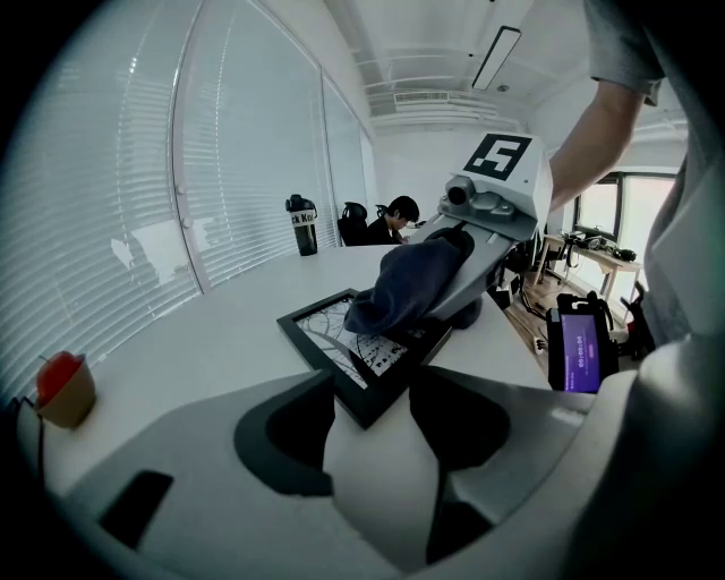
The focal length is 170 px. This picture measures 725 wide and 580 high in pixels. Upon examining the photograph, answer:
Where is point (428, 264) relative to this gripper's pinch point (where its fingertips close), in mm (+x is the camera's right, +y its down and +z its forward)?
(37, -70, 4)

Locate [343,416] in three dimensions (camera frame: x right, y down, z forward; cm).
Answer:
(-1.4, 8.5, 9.6)

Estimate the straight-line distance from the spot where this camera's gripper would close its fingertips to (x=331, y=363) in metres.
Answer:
0.040

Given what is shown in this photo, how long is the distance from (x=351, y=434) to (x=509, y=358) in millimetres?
141

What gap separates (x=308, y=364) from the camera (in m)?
0.131

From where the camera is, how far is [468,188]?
127mm

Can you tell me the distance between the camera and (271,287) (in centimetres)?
34.2

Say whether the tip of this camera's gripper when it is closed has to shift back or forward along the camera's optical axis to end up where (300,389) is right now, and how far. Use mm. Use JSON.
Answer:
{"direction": "back", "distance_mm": 32}

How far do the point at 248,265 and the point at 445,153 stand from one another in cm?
346.4

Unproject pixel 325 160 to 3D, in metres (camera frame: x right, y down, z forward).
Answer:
(-0.286, -0.937, 1.062)

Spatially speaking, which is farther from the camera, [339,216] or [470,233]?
[339,216]

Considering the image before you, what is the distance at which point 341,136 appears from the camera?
1.266 m

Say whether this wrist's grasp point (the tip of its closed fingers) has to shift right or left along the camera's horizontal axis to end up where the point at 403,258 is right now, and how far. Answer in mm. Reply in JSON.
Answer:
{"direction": "right", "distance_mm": 19}

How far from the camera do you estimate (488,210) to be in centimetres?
12.0

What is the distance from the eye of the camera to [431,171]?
2.540 meters

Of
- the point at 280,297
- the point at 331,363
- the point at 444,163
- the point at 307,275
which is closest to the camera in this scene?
the point at 331,363

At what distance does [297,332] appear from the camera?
0.165m

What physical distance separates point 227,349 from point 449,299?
9.42 inches

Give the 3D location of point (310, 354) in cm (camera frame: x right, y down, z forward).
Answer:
(-4.6, 5.7, 13.8)

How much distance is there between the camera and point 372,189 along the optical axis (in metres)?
2.451

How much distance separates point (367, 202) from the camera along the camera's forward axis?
2180mm

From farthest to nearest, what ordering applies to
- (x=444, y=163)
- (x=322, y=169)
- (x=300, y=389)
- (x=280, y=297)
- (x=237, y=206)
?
(x=444, y=163) → (x=322, y=169) → (x=237, y=206) → (x=280, y=297) → (x=300, y=389)

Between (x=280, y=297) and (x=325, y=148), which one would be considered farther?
(x=325, y=148)

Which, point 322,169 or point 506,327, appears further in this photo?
point 322,169

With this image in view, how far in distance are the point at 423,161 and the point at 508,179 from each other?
10.989ft

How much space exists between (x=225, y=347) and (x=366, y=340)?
17.0 cm

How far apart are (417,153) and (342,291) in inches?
133.56
